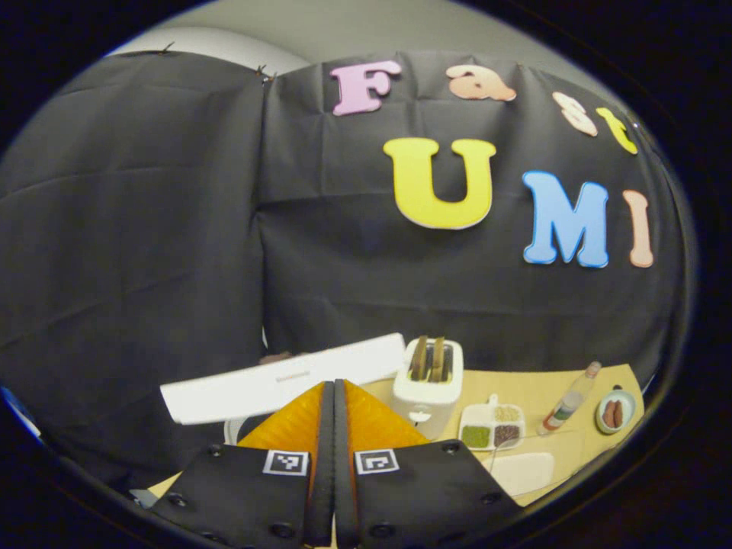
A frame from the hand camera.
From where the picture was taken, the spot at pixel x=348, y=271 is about 87 centimeters away.
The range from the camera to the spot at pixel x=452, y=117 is 63 centimeters.
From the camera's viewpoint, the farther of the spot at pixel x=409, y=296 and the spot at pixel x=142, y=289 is the spot at pixel x=409, y=296.
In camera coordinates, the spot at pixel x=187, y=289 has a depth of 64 centimeters.
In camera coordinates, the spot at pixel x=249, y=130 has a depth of 78 centimeters.
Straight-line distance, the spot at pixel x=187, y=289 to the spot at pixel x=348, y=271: 57 centimeters.
